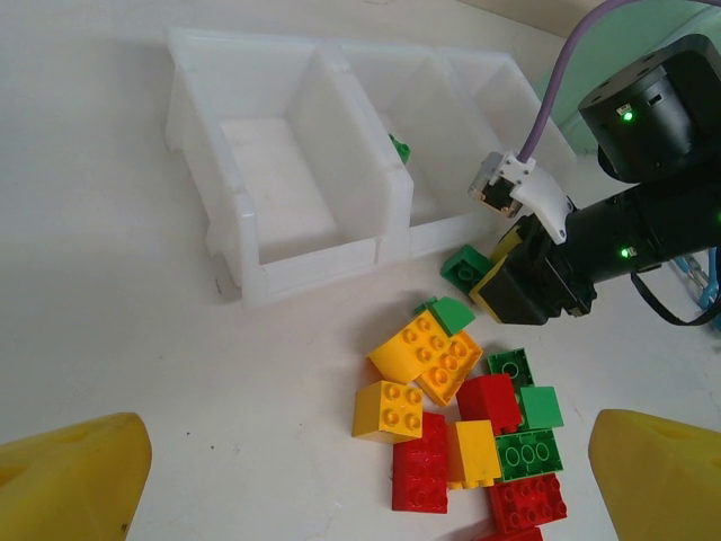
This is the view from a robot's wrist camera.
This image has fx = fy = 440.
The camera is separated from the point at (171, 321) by 28 centimetres.
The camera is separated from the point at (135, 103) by 33 centimetres.
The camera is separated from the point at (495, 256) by 40 centimetres.
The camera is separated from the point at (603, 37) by 50 centimetres.
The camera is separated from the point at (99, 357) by 25 centimetres.
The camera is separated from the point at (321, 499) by 27 centimetres.
